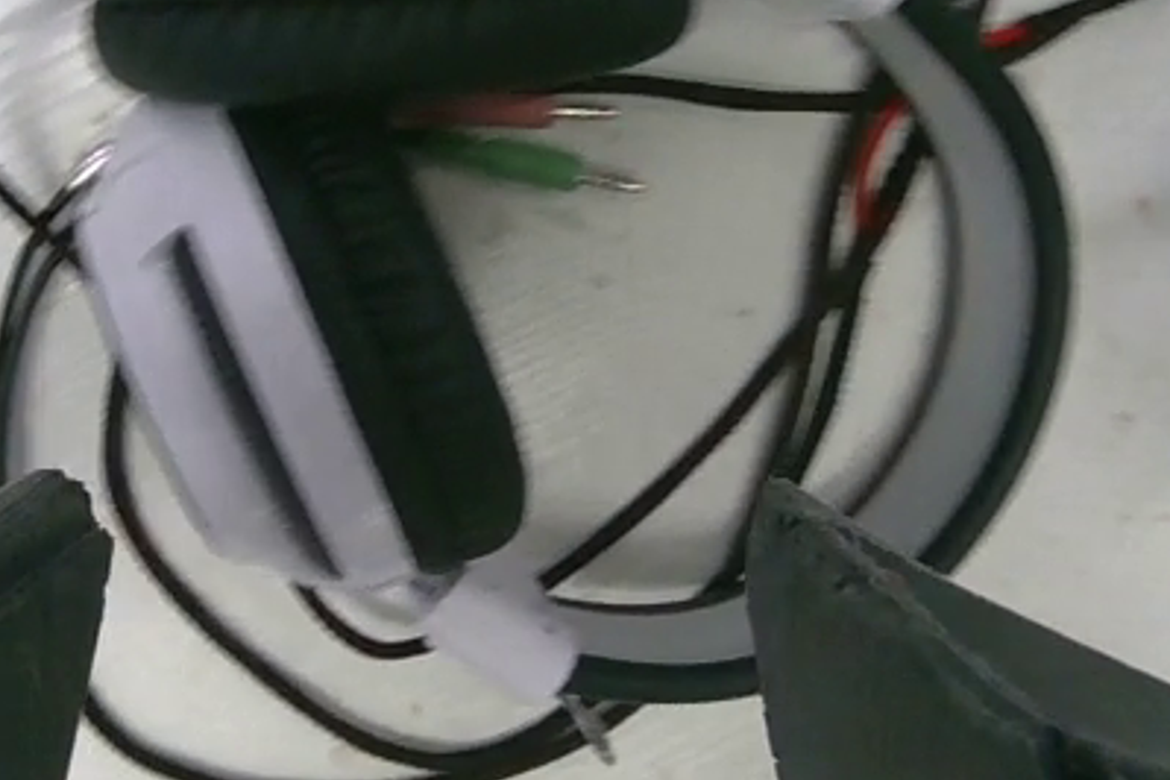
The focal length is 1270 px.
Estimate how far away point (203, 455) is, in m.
0.195
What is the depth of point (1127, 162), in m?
0.289
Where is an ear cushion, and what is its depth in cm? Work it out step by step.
Position in the image: (365, 250)
Endpoints: (328, 347), (458, 293)
Span in the image = sqrt((458 - 328)^2 + (347 - 293)^2) = 141 px
Real span ≈ 2.1 cm
Depth = focal length * real span / span in the image = 1270 * 2.1 / 141 = 18.9 cm
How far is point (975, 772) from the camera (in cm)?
7.9
